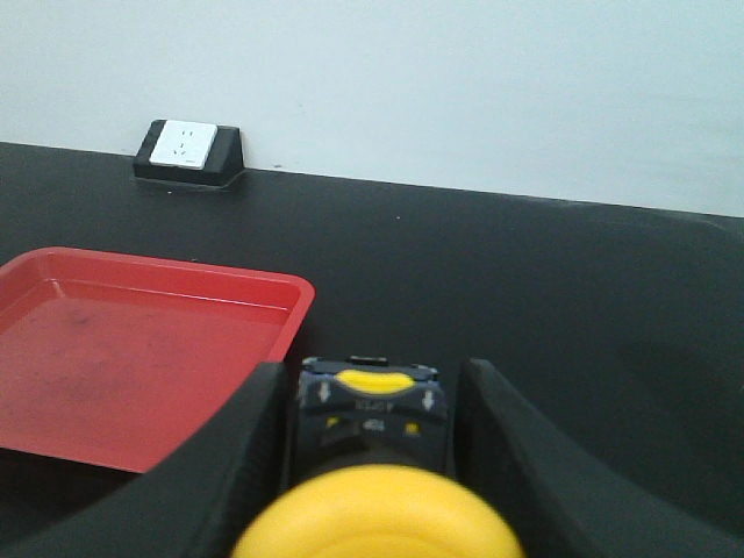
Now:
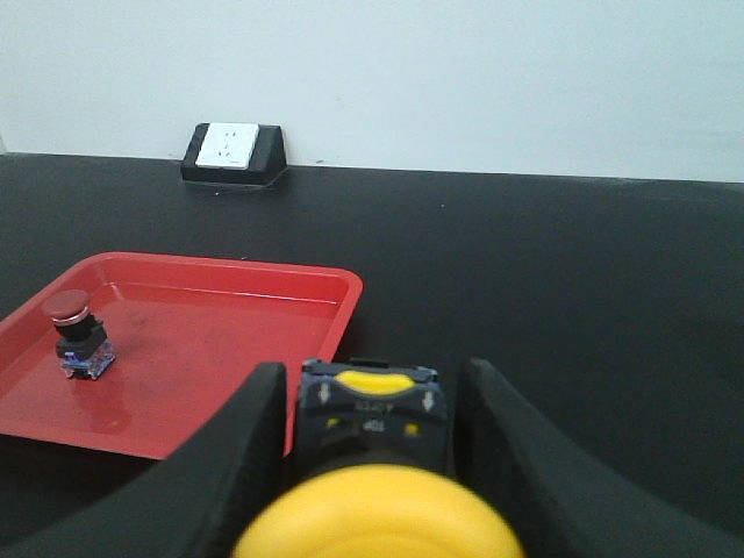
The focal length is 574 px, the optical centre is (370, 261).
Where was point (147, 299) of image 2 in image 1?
[89, 297]
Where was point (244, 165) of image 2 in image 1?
[200, 165]
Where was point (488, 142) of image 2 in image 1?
[446, 158]
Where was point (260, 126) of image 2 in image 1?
[219, 126]
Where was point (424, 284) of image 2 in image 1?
[377, 294]
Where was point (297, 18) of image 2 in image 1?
[261, 21]
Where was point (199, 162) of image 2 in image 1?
[153, 159]
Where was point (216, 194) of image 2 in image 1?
[169, 193]
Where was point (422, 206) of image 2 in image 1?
[378, 217]
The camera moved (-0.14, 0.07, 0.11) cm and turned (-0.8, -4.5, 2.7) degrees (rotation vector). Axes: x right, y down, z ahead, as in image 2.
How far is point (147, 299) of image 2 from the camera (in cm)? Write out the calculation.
Match in image 1: (89, 297)
Lens distortion: small
Corrected for the turn = (89, 297) rotated by (0.8, 4.5, -2.7) degrees = (145, 300)
Disparity in x = 145 - 147 = -2 px, too small to triangulate
Depth by eye ≈ 63.6 cm
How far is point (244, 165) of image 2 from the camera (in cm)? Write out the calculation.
Match in image 1: (200, 165)
Lens distortion: small
Corrected for the turn = (200, 165) rotated by (0.8, 4.5, -2.7) degrees = (243, 166)
Disparity in x = 243 - 244 = -1 px, too small to triangulate
Depth by eye ≈ 89.8 cm
